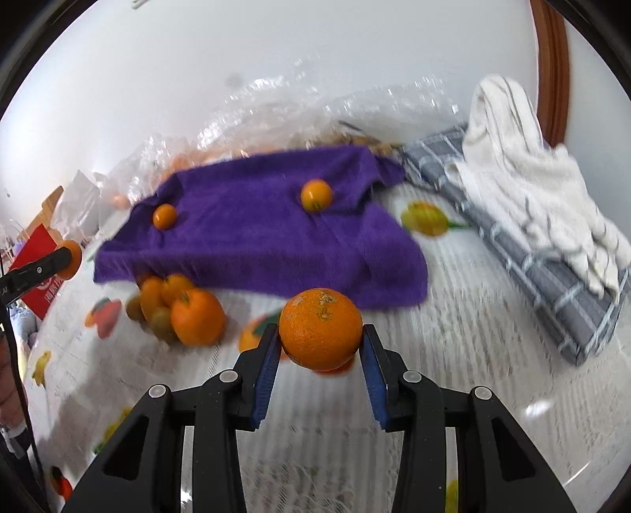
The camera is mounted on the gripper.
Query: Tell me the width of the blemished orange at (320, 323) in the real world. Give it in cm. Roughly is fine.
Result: It's about 4 cm across.
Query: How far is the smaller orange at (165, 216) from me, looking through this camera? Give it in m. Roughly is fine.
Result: Estimated at 0.27 m.
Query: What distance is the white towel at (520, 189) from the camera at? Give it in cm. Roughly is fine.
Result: It's about 15 cm away.
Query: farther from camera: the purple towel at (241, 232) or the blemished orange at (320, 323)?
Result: It would be the purple towel.
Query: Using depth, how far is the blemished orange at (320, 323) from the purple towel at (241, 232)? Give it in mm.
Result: It's about 176 mm.
